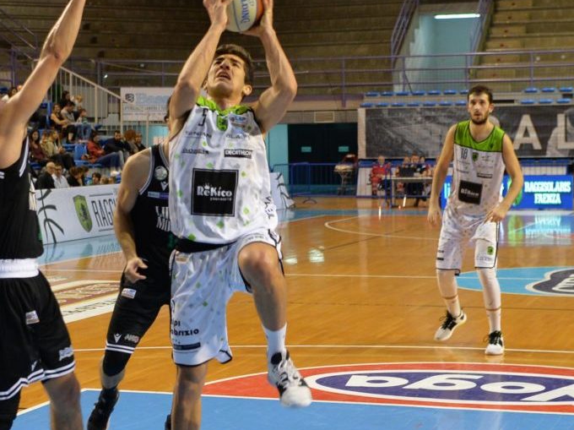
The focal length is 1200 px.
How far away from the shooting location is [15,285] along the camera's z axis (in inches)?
186

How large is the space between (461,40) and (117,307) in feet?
113

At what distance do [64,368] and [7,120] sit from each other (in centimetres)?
103

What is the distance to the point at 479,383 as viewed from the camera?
863cm

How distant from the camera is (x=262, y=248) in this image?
500cm

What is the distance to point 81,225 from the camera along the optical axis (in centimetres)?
2139

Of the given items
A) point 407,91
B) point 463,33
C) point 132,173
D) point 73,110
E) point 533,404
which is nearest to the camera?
point 132,173

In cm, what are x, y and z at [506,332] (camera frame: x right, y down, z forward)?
(197, 105, 1085)

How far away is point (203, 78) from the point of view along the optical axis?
4979mm

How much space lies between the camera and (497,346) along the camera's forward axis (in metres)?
9.62

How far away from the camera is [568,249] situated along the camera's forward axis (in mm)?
18358

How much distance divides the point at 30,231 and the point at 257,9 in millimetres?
1279

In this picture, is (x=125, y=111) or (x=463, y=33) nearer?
(x=125, y=111)

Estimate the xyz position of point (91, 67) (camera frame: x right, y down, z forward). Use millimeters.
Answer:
(-5541, -4190, 33976)

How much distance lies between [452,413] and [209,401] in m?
1.67

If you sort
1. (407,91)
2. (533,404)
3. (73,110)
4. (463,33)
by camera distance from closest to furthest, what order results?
(533,404)
(73,110)
(407,91)
(463,33)

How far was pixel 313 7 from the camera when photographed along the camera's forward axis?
37.0 metres

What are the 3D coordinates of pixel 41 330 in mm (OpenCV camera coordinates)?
(-969, 456, 4754)

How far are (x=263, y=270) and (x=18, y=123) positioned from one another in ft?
3.80

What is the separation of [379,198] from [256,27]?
2629cm

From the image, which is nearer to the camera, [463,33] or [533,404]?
[533,404]

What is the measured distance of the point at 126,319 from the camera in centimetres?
682
